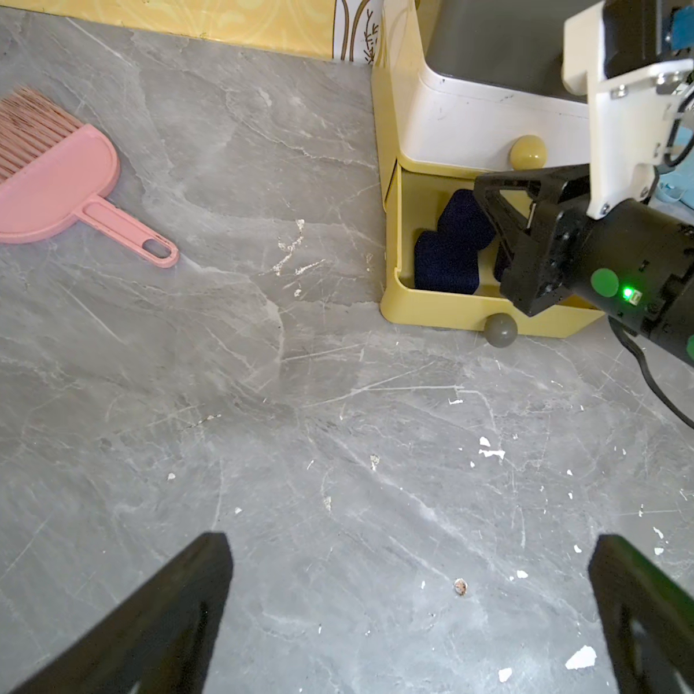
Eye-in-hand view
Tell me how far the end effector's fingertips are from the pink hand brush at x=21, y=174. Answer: 41.3 centimeters
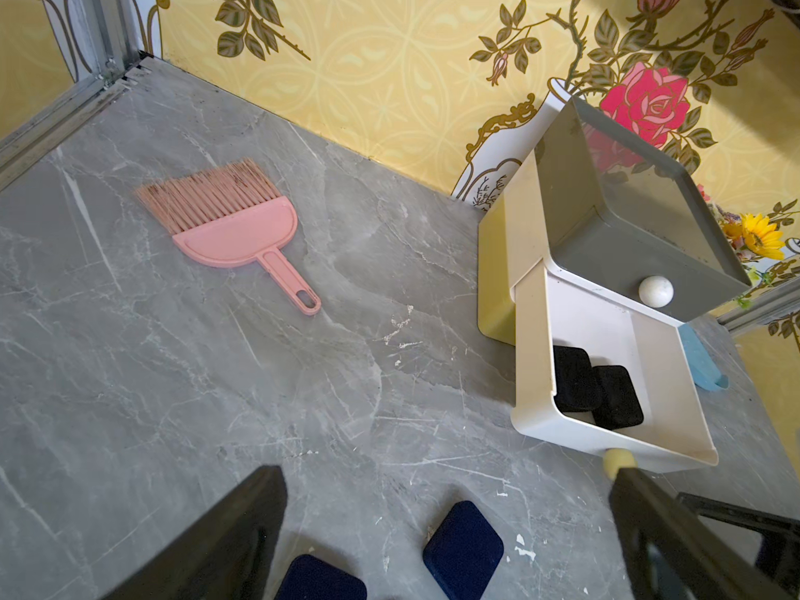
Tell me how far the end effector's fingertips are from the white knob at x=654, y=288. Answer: 31.8 centimeters
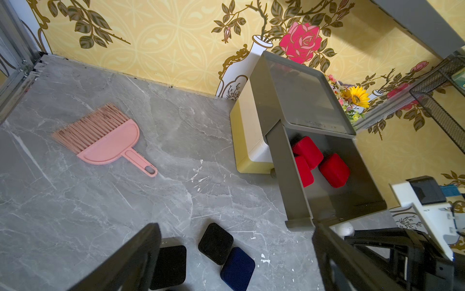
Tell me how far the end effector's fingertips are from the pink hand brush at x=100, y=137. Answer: 37.9 centimeters
